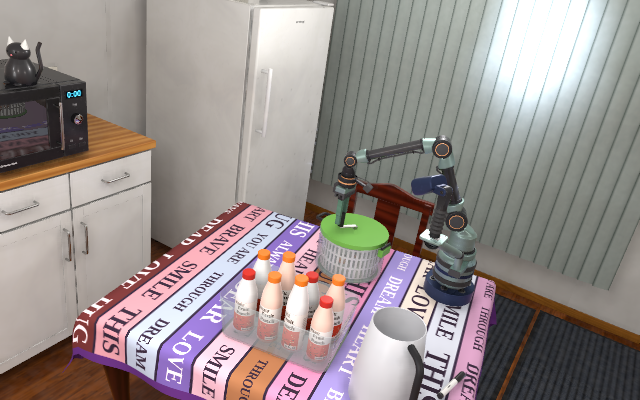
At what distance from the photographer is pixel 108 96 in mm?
2875

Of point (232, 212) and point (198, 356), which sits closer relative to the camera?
point (198, 356)

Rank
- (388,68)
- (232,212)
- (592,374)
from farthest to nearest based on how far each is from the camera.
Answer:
(388,68)
(592,374)
(232,212)

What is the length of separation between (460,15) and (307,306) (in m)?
2.201

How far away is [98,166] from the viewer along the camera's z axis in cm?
223.1

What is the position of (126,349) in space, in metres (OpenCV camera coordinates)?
(-0.557, 0.430, 1.564)

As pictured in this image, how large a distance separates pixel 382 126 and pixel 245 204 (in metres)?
1.435

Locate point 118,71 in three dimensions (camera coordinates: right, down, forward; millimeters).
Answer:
(-1068, -681, 2878)

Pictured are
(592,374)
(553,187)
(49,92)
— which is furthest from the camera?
(553,187)

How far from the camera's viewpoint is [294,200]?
3.330m

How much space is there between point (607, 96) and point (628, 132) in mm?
214

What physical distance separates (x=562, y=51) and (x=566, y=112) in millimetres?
322

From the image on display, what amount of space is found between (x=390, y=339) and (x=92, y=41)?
219.7cm

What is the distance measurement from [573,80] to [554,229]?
845mm

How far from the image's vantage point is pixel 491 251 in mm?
3451

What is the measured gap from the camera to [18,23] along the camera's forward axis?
92.49 inches

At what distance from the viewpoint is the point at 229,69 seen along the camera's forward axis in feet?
8.688

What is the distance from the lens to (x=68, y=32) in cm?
256.1

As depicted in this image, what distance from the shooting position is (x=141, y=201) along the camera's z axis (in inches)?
98.94

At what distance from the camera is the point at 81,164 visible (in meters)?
2.150

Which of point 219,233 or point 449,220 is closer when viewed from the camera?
point 449,220

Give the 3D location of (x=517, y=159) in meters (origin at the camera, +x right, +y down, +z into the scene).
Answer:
(1.138, -0.233, 3.129)
